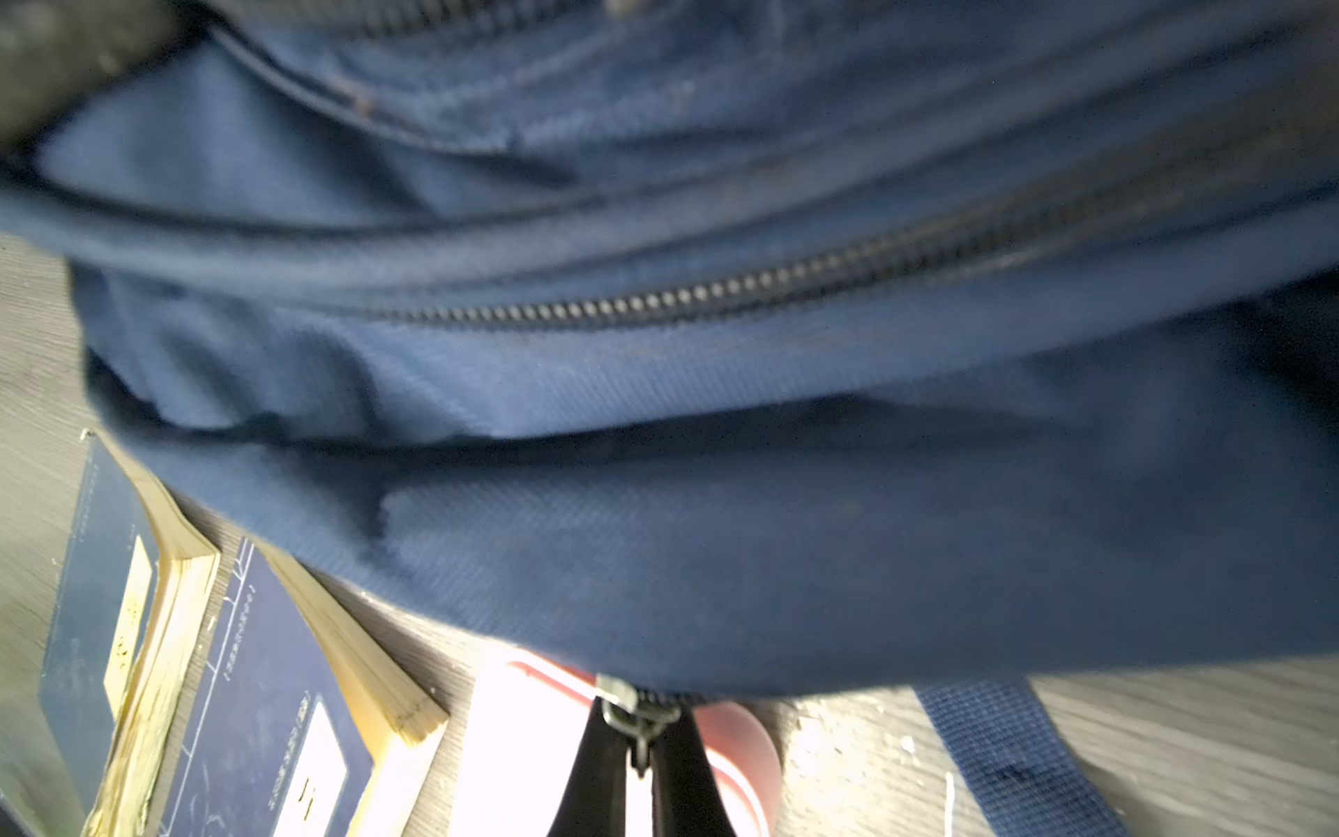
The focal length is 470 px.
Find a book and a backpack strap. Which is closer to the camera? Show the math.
Book: at (314, 730), depth ≈ 18.1 cm
Backpack strap: at (1029, 786), depth ≈ 10.7 cm
Depths: 10.7 < 18.1
Answer: backpack strap
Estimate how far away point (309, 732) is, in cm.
18.3
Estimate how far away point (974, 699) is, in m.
0.111
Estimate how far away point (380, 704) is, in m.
0.172
